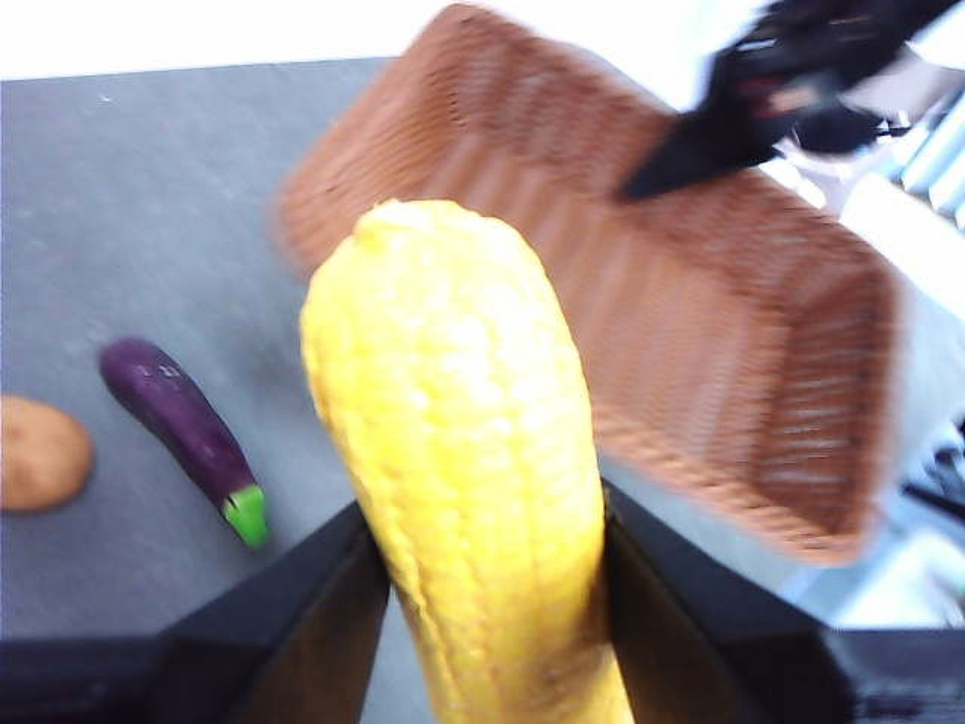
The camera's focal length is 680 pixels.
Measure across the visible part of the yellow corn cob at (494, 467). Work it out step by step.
Physical size ≈ 3.4 cm
Opposite edges: (363, 511), (592, 435)
Apparent size = √((592 − 363)² + (511 − 435)²) = 241 px
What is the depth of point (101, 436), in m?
0.427
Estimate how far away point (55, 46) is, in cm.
66.5
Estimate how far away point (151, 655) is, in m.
0.068
